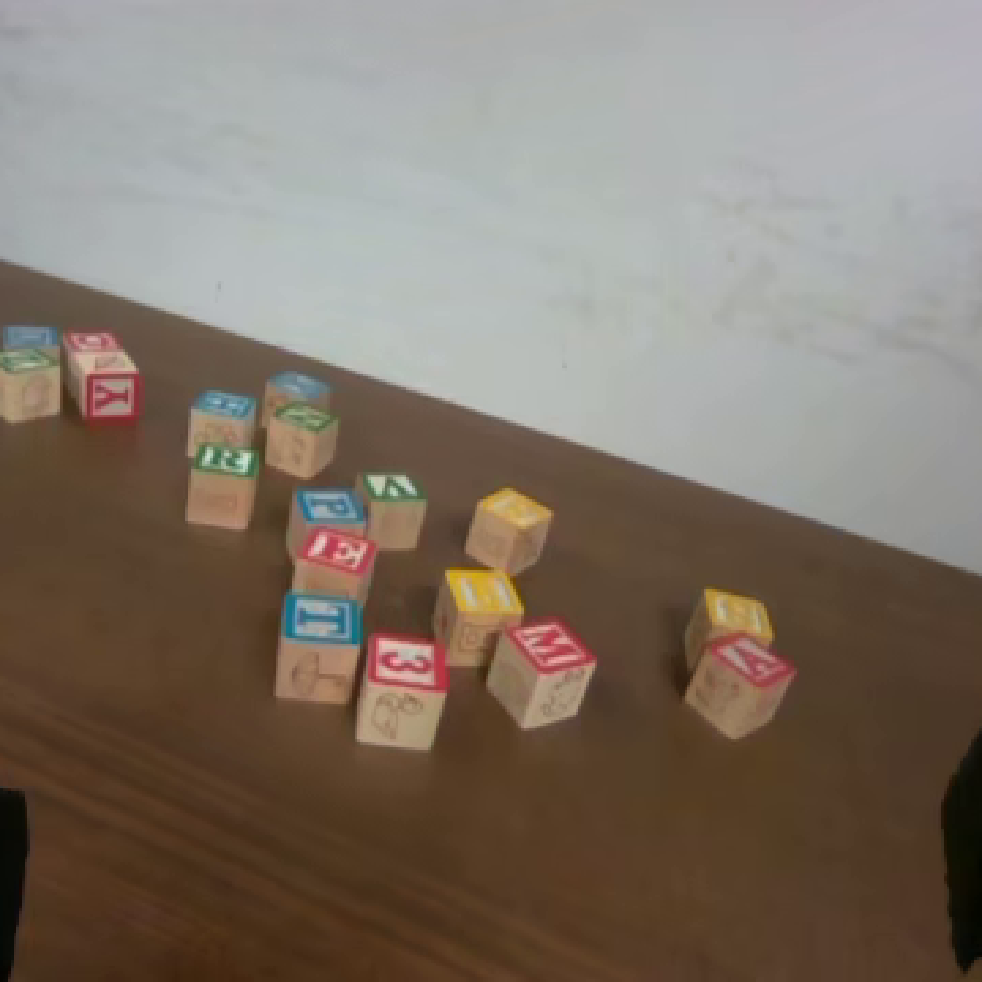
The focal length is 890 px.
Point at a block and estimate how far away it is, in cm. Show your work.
Position in the image: (405, 680)
Edges: (396, 745), (410, 639)
Size in the image = √((410 - 396)² + (745 - 639)²) = 107 px
Real size ≈ 4.0 cm
Distance from the camera = focal length × real size / size in the image = 890 × 4.0 / 107 = 33.3 cm
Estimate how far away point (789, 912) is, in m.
0.31
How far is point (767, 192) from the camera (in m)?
0.53
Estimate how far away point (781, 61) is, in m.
0.51
